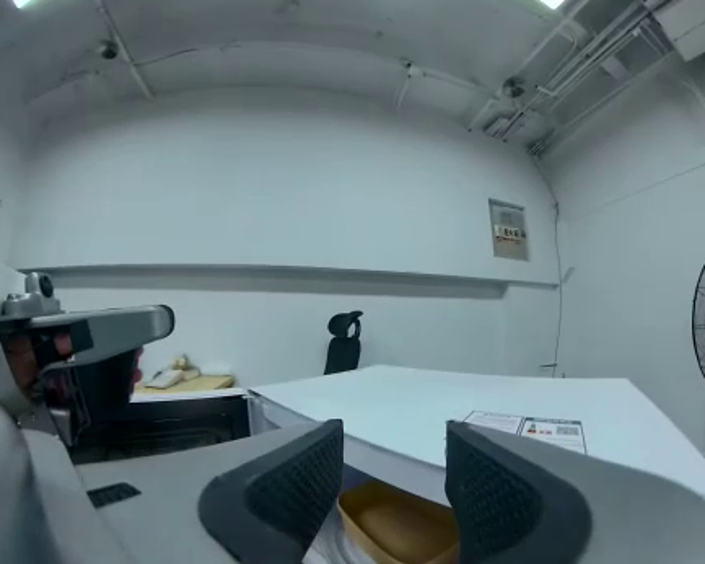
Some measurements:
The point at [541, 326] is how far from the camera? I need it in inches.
74.9
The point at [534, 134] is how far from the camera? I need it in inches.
76.8
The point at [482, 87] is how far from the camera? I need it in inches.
62.9
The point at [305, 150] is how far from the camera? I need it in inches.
70.1
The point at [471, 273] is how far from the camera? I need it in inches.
71.6
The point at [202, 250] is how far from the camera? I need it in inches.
62.4
